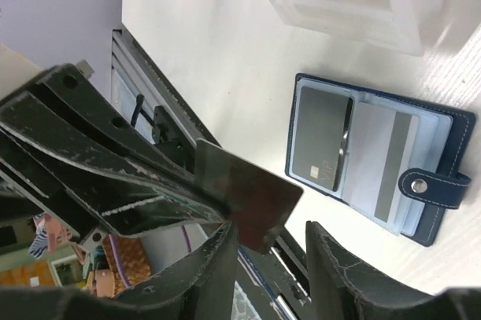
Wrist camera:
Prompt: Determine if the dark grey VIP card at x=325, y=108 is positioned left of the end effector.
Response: nope

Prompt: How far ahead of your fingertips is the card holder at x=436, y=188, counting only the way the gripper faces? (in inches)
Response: 2.2

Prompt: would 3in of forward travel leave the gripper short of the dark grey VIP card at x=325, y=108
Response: yep

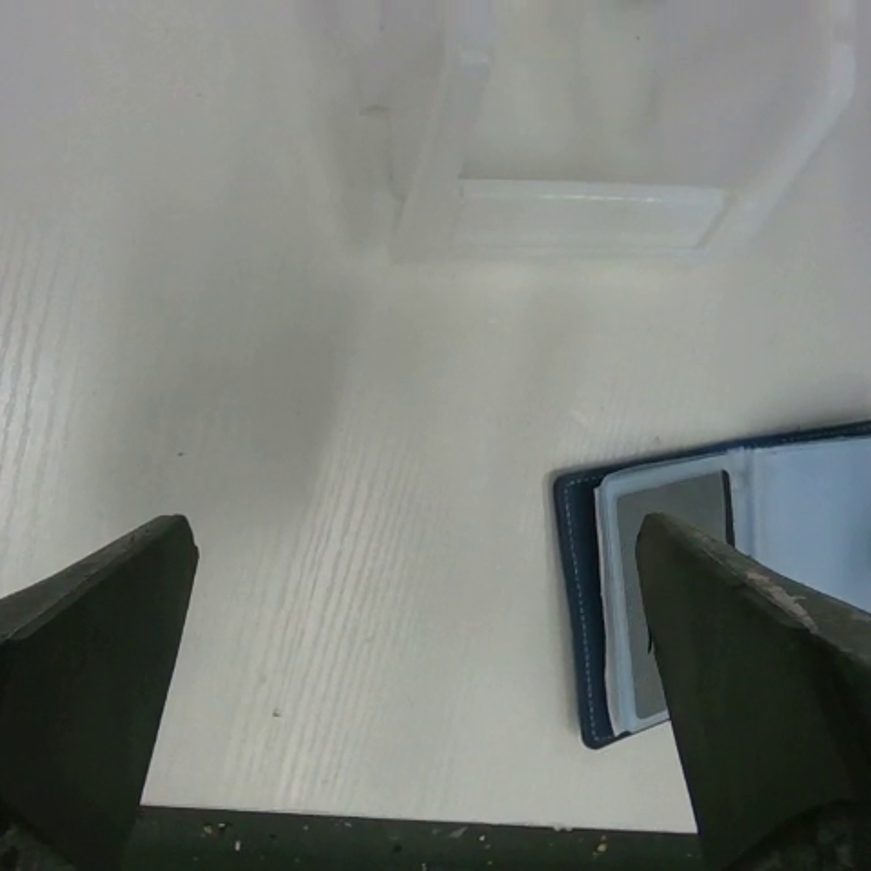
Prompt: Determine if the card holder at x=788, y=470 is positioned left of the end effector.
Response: nope

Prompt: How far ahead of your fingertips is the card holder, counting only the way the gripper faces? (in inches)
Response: 4.1

